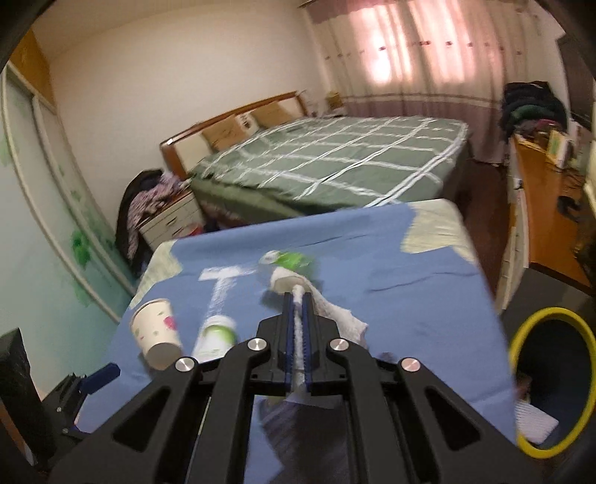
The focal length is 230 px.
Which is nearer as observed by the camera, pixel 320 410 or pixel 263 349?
pixel 263 349

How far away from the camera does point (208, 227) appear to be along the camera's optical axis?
201.5 cm

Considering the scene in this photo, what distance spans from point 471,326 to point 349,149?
51.66 inches

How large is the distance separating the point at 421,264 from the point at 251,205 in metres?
1.02

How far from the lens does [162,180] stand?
1776 millimetres

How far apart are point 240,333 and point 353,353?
232mm

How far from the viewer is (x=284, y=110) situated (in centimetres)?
243.7

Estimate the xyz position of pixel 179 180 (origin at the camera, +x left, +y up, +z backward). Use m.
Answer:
(1.147, 0.621, -2.002)

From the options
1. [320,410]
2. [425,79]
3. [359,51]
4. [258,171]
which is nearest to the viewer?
[320,410]

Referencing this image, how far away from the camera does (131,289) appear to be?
142.9 centimetres

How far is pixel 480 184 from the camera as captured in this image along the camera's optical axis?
1706 millimetres

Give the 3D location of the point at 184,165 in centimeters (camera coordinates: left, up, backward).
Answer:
(112.6, 78.1, -202.7)

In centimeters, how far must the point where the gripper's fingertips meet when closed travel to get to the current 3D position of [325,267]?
19.4

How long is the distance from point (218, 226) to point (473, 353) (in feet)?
6.41

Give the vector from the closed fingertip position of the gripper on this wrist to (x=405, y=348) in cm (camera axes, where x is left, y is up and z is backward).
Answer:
(-11.1, -7.1, -6.7)

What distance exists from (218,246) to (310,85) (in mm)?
3279

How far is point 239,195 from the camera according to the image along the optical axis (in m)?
1.31

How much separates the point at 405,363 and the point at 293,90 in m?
3.33

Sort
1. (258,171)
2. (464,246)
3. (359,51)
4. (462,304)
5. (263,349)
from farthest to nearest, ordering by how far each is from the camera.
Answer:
(359,51), (258,171), (464,246), (462,304), (263,349)

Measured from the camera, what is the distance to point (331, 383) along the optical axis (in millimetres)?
64

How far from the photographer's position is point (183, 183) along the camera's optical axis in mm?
1957

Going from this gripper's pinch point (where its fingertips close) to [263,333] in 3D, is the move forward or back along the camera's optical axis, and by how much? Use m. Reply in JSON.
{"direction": "back", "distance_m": 0.038}

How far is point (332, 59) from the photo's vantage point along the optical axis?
8.216ft

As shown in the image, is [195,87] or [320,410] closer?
[320,410]

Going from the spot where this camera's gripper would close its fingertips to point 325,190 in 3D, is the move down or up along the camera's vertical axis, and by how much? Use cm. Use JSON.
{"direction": "up", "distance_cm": 24.6}

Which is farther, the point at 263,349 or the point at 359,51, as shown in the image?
the point at 359,51

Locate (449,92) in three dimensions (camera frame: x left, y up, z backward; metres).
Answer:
(-1.768, 1.737, -1.747)
